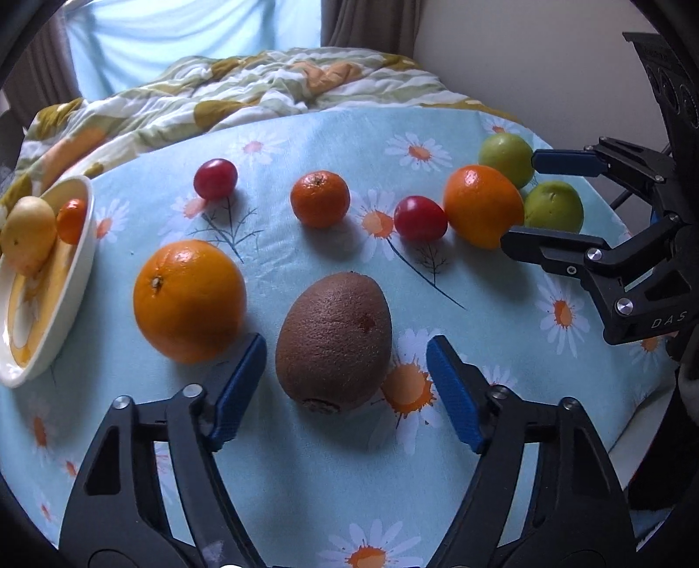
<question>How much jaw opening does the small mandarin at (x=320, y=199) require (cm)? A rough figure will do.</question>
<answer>~3cm</answer>
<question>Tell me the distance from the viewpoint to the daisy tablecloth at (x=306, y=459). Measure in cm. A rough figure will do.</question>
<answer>~10cm</answer>
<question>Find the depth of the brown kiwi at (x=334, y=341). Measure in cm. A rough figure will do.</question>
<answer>~10cm</answer>
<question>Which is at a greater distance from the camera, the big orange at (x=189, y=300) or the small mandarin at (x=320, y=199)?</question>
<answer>the small mandarin</answer>
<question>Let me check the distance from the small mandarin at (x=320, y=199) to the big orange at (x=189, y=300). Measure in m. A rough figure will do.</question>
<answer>~0.09m</answer>
